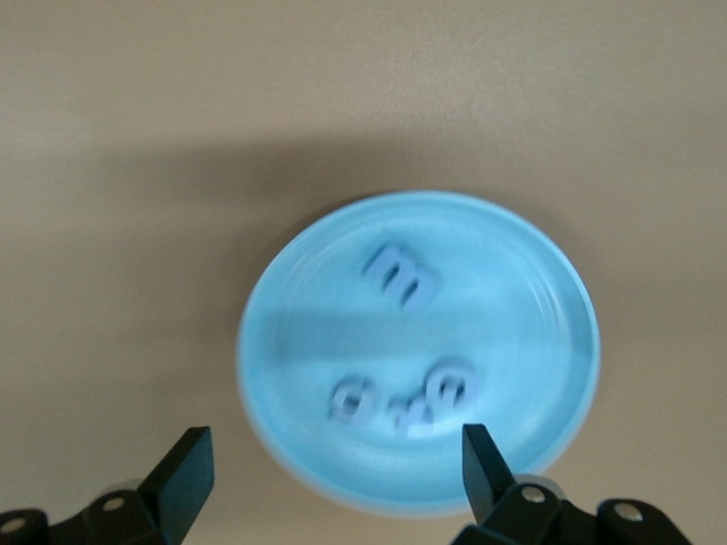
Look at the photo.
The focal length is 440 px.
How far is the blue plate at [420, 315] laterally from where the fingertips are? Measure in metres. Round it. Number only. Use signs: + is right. 0.04
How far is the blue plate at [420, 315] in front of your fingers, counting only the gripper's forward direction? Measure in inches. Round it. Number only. 4
